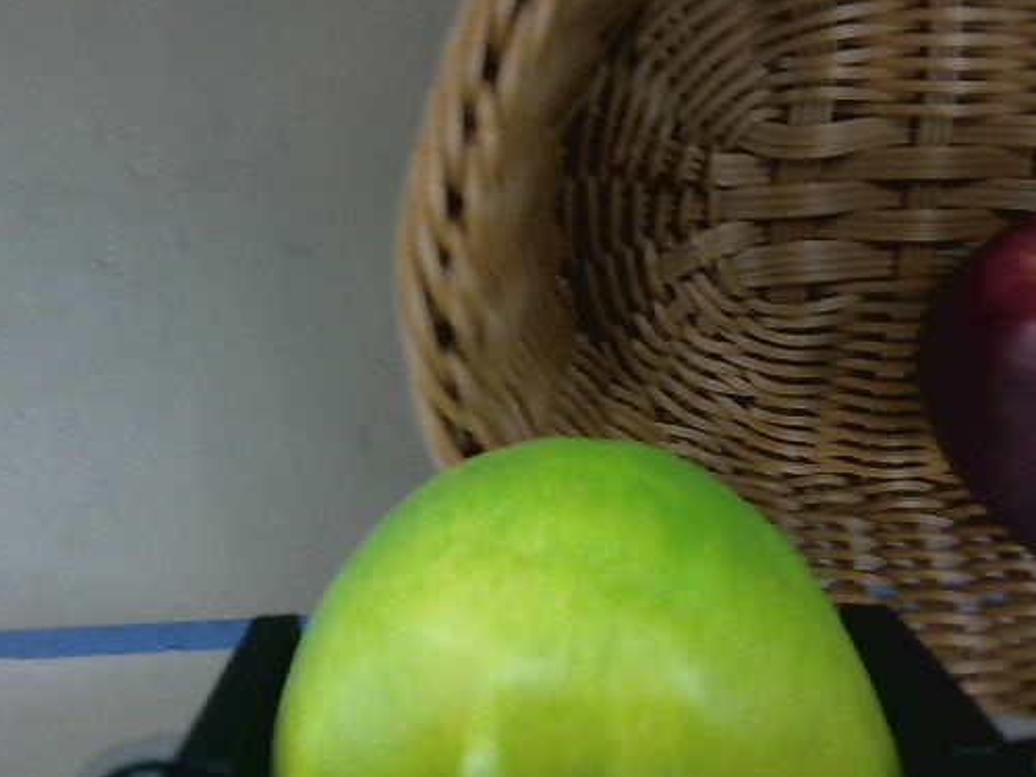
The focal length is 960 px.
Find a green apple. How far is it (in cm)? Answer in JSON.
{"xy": [574, 614], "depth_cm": 13.0}
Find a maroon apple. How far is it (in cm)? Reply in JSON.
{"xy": [1034, 353], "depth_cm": 20.4}
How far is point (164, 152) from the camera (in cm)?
24.0
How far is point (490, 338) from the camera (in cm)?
19.1
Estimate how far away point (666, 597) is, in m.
0.130
